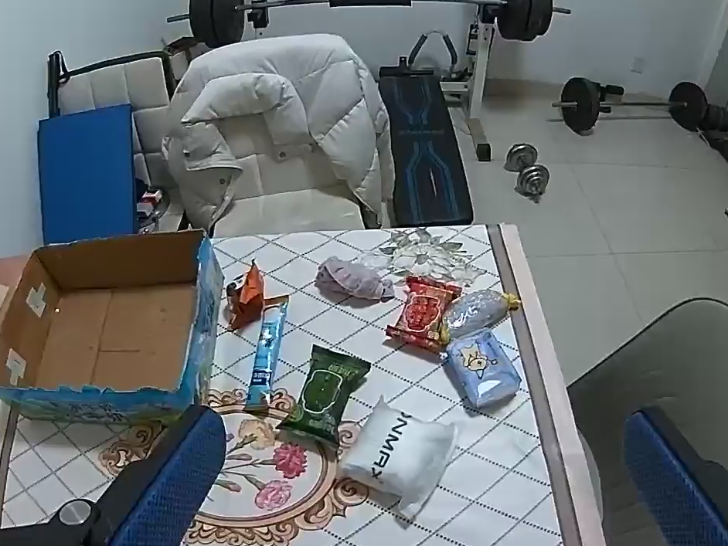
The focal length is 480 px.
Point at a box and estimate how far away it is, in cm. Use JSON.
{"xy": [107, 332], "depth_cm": 58.9}
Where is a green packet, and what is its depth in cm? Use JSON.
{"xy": [335, 374], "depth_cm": 55.9}
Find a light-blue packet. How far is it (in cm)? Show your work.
Location: (476, 360)
Opposite edges: (455, 382), (507, 356)
Apparent size = sqrt((507 - 455)^2 + (382 - 356)^2) = 58 px
Actual size: about 7.3 cm
Distance = focal length * actual size / apparent size = 480 * 7.3 / 58 = 60.4 cm
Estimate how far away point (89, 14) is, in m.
1.057
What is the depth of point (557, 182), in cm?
194.6
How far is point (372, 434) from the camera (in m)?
0.497
